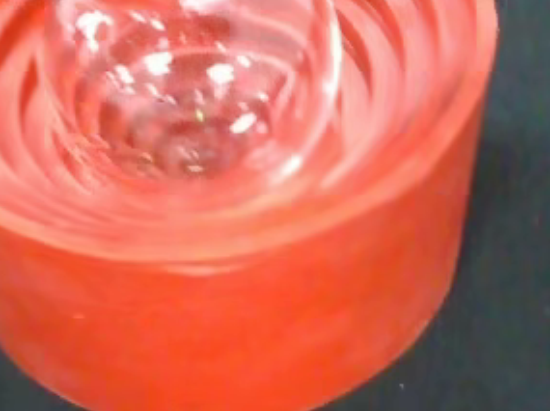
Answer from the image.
What's the distance to the stand at (217,298) from the camera position (m)? Round it. Return JSON. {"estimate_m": 0.16}
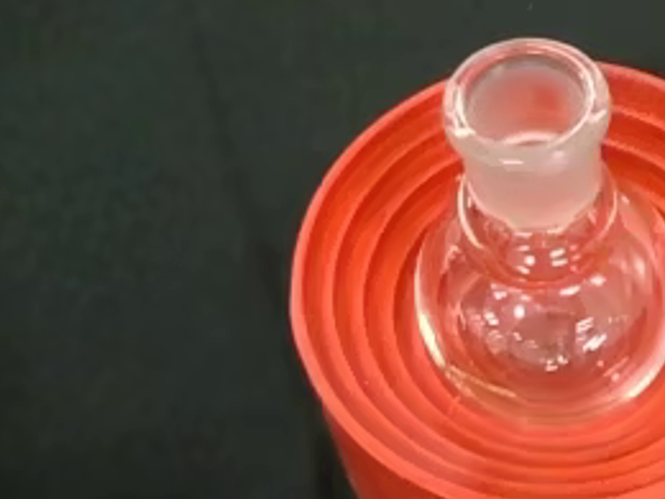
What's the distance to the flask at (540,254) from the camera position (m)? Round it. Return JSON. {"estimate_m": 0.27}
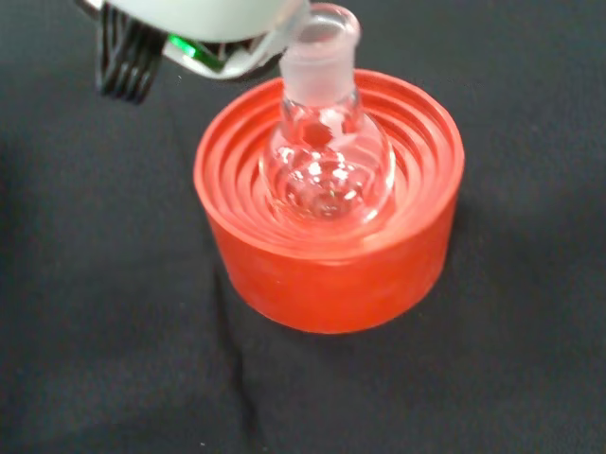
What's the distance to the stand at (331,270) from the camera position (m)? Round it. Return JSON. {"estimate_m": 0.18}
